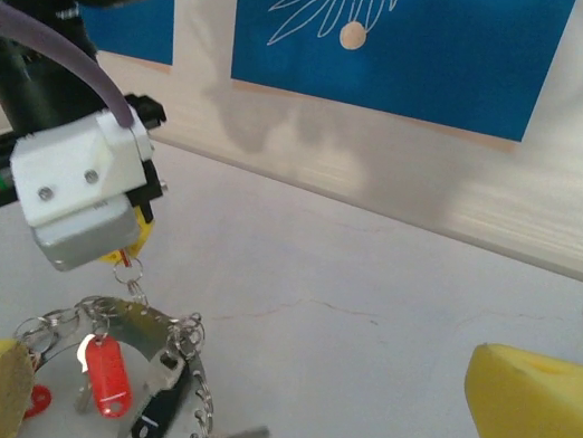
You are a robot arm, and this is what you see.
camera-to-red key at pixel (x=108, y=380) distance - 26.0 cm.
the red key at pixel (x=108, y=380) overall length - 4.9 cm.
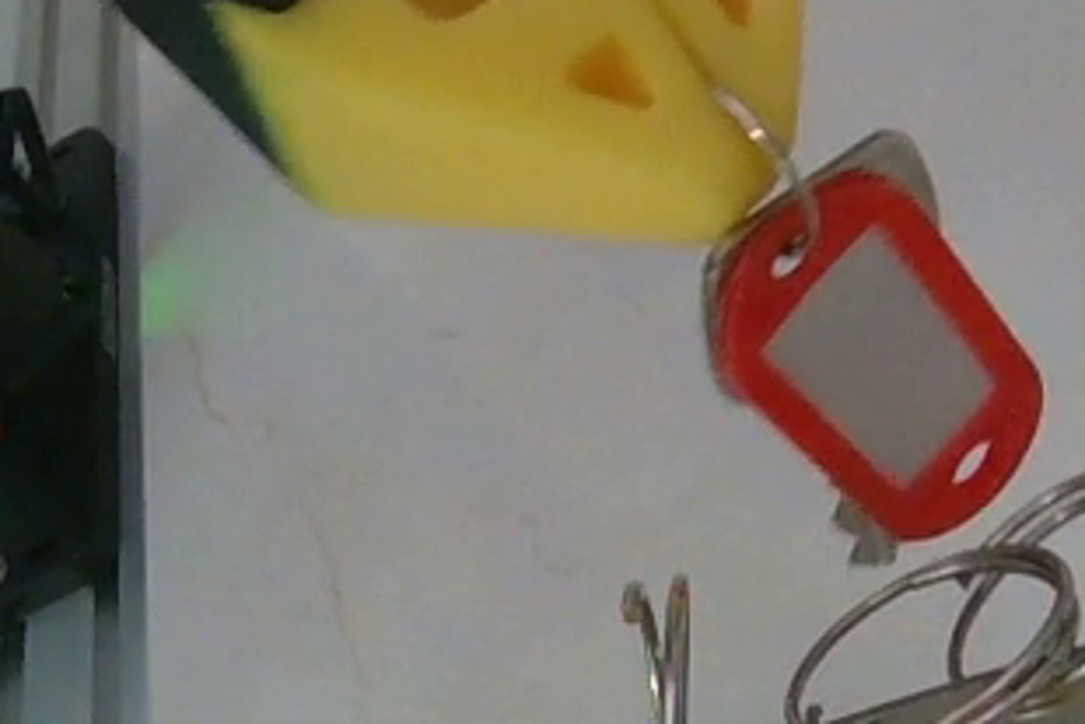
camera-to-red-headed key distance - 11.4 cm.
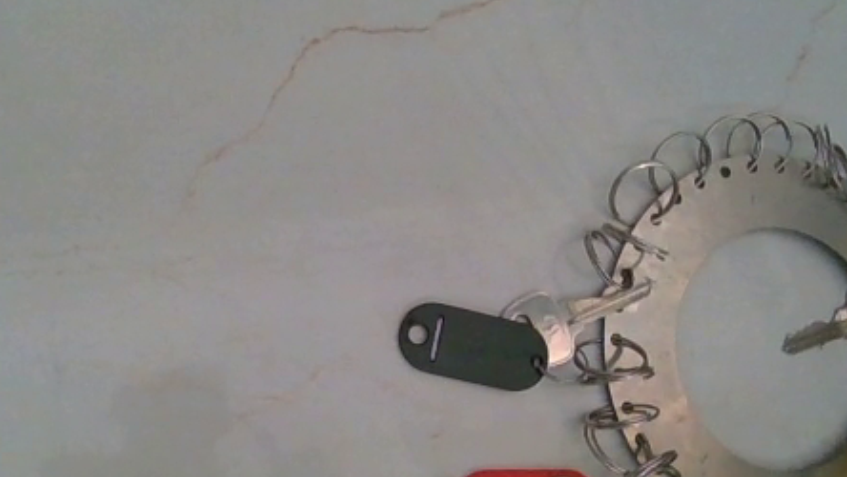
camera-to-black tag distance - 23.4 cm.
